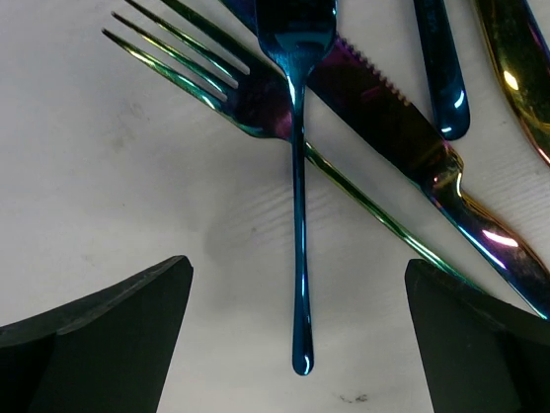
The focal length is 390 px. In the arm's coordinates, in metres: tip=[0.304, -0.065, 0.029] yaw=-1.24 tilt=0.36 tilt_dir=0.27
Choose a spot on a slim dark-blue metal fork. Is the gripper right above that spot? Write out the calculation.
Slim dark-blue metal fork: at (294, 13)
Where the gripper would land: (298, 245)
Offset right in the image ≈ 0.001 m
Offset up in the image ≈ 0.086 m
Image right, in the arm's axes = (cos(yaw), sin(yaw)) = (cos(-1.24), sin(-1.24)) = (0.325, -0.946)
Image up, in the arm's axes = (-sin(yaw), cos(yaw)) = (0.946, 0.325)
Move = offset right × image right + offset up × image up = 0.001 × (0.325, -0.946) + 0.086 × (0.946, 0.325) = (0.082, 0.027) m
Target = tip + move = (0.304, -0.065) + (0.082, 0.027) = (0.386, -0.038) m
Distance to move = √(0.082² + 0.027²) = 0.086 m
Lined up (within 0.02 m)? 0.086 ≥ 0.02, so no
